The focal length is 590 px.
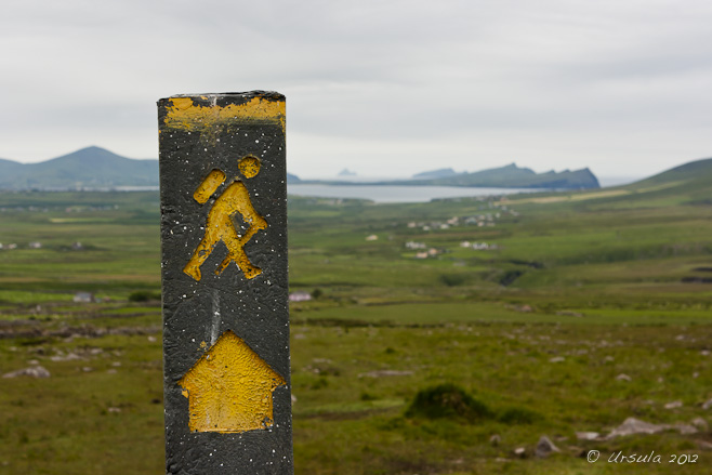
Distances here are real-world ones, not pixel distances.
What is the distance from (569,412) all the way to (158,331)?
40.2m

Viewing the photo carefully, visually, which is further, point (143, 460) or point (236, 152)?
point (143, 460)

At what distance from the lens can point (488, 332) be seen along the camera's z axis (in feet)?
171

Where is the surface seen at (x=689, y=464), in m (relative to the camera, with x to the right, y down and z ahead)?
(7.86, 5.35, 13.98)

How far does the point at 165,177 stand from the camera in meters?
3.60

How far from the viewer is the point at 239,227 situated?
362 cm

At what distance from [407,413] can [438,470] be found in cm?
528

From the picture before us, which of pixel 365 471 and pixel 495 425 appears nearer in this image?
pixel 365 471

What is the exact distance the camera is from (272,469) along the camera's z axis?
11.9ft

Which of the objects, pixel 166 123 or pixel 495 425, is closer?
pixel 166 123

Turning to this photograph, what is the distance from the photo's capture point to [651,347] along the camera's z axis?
37.3 meters

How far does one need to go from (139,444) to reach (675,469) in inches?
619

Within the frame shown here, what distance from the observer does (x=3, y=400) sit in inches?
947

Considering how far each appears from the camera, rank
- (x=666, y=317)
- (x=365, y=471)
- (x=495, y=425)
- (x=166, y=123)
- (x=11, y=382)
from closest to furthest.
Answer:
(x=166, y=123) → (x=365, y=471) → (x=495, y=425) → (x=11, y=382) → (x=666, y=317)

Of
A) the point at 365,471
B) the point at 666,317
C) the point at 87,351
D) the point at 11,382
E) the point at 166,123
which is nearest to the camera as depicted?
the point at 166,123

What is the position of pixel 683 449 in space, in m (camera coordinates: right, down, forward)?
(8.32, 5.39, 15.10)

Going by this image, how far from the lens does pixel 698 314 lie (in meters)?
69.4

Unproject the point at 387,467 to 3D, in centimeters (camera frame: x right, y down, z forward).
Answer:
(89, 645, 1662)

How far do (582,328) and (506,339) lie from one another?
13555 millimetres

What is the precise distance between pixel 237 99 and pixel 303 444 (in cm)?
1685

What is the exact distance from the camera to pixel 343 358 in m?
37.2

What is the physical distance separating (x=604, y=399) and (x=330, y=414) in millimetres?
10789

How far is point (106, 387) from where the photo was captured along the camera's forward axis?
27531 millimetres
